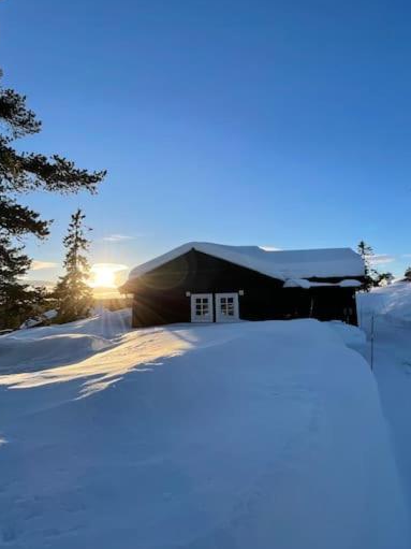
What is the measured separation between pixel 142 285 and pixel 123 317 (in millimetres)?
7717

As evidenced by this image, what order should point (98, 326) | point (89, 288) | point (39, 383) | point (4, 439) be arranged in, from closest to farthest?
point (4, 439) → point (39, 383) → point (98, 326) → point (89, 288)

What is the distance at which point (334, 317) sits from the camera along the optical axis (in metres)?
19.8

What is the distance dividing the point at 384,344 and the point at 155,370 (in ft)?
44.4

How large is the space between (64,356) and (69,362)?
153cm

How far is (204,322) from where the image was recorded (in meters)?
19.6

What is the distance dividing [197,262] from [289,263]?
241 inches

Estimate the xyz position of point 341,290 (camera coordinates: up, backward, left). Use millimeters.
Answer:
(-843, -20014, -7254)

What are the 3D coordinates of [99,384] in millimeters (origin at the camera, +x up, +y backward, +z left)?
(-1386, -4820, 1352)

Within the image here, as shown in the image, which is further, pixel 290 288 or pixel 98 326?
pixel 98 326

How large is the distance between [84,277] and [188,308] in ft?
63.6

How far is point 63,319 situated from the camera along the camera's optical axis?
33.0m

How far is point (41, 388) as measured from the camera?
16.7ft

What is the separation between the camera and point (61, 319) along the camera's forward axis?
33.0 m

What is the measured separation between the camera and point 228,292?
64.8 ft

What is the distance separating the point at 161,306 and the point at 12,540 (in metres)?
18.3

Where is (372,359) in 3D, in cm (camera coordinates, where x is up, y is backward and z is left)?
(-277, -1242, -549)

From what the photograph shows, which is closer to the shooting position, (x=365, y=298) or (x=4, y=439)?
(x=4, y=439)

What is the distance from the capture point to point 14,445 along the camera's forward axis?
3.28 meters

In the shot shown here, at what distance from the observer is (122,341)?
1326cm

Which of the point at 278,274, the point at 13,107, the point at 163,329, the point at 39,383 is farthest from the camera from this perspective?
the point at 278,274

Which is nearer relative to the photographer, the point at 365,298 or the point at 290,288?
the point at 290,288

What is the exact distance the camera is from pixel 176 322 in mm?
20107
